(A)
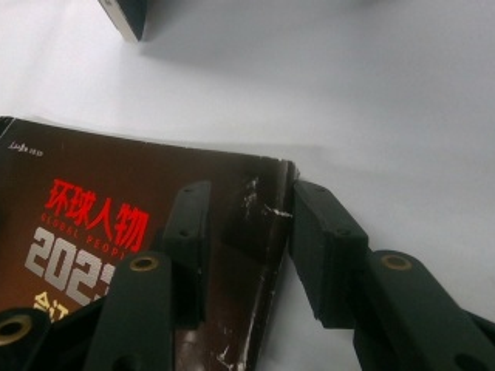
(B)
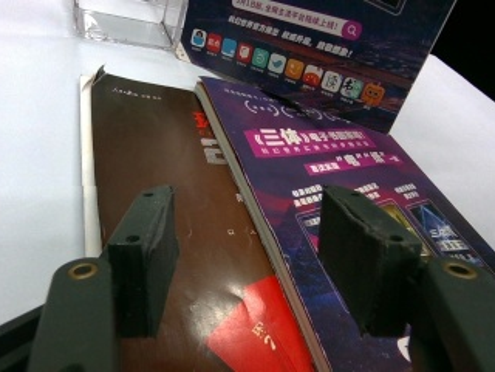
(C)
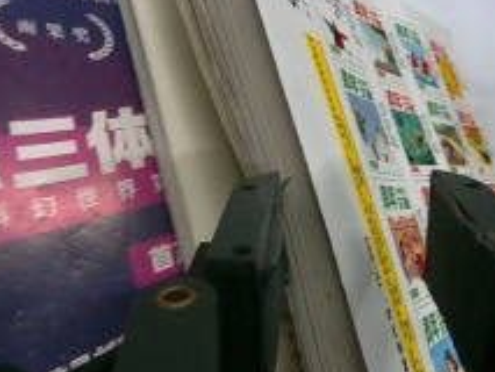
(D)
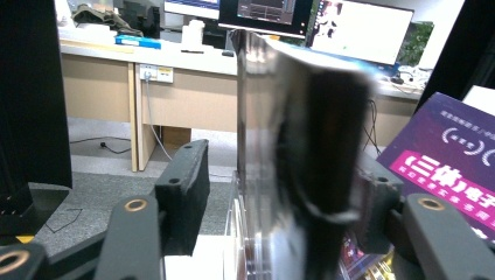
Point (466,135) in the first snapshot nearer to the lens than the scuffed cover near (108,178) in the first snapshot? yes
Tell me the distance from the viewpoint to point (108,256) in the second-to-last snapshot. 0.120 meters
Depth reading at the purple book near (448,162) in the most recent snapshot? 0.212 meters
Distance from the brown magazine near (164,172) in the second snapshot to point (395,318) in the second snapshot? 0.135 meters
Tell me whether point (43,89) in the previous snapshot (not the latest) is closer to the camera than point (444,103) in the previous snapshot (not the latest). yes
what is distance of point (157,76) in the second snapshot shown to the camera 0.254 meters
